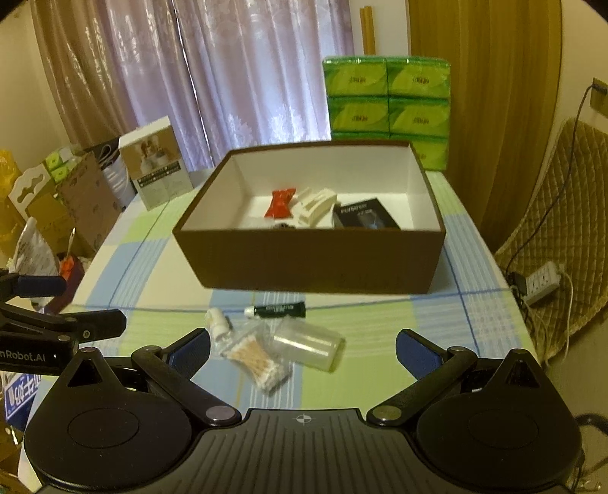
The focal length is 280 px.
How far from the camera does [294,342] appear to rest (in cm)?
32.4

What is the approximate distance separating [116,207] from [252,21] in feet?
3.842

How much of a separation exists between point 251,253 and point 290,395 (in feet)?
0.596

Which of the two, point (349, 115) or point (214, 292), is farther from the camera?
point (349, 115)

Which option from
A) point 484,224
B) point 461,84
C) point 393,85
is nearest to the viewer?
point 393,85

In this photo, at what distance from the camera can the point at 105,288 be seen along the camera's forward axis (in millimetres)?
463

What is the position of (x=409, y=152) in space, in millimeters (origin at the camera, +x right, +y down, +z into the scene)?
(191, -197, 460)

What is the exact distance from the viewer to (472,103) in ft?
1.817

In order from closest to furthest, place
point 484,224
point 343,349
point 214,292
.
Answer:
point 343,349 → point 214,292 → point 484,224

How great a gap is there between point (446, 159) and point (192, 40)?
4.234 feet

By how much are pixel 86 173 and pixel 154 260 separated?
0.980 metres

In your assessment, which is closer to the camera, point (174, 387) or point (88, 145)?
point (174, 387)

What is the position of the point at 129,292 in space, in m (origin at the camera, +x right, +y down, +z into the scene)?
(-0.317, 0.055, 0.448)

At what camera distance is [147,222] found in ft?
1.936

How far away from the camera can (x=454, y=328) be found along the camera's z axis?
1.075 feet

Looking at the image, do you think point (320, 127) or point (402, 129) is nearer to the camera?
point (402, 129)

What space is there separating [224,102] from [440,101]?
3.867ft

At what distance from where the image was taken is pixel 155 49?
38.88 inches

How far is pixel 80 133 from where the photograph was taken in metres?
1.280

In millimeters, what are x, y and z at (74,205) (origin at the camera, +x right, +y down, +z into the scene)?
(-983, -241, 912)

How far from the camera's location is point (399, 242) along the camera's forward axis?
307mm

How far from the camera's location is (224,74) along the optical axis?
116.9 centimetres

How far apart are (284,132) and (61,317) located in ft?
4.893
